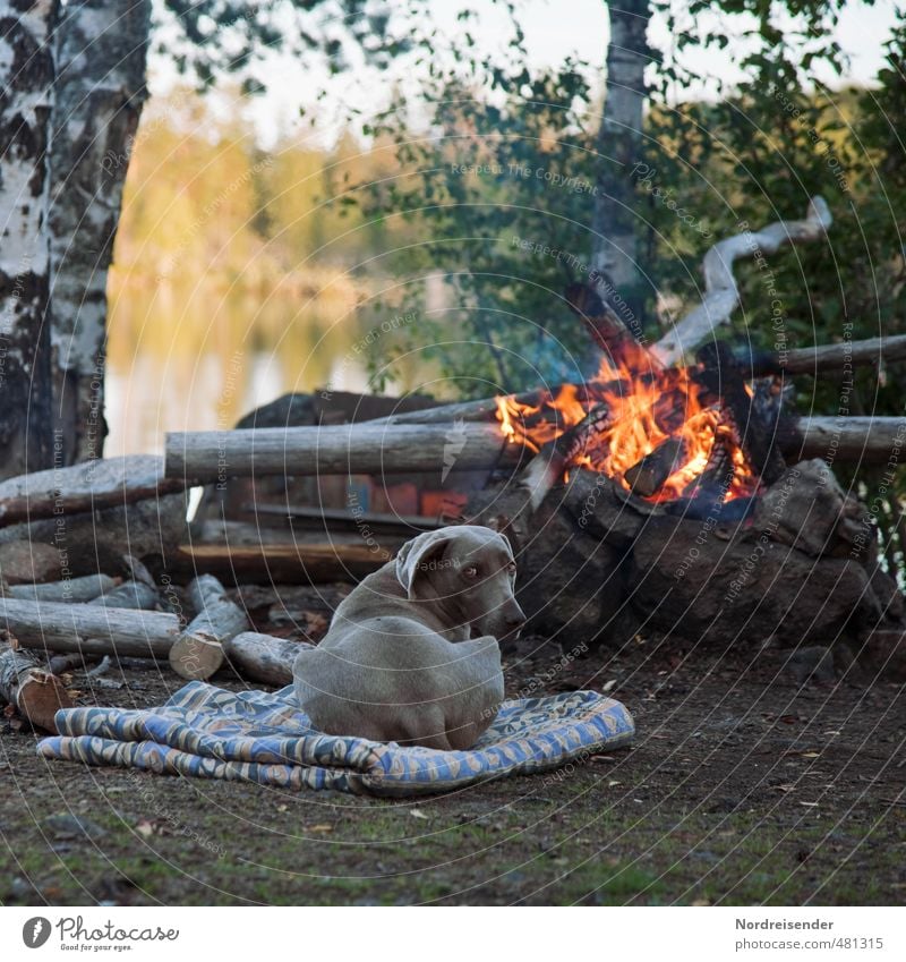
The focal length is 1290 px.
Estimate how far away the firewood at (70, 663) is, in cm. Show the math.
Endpoints: (50, 671), (88, 656)
Physical span: about 30.3 cm
Span in the image = sqrt((88 - 50)^2 + (671 - 656)^2) = 41 px
Distance = focal length * physical span / span in the image = 1290 * 30.3 / 41 = 953.3 cm
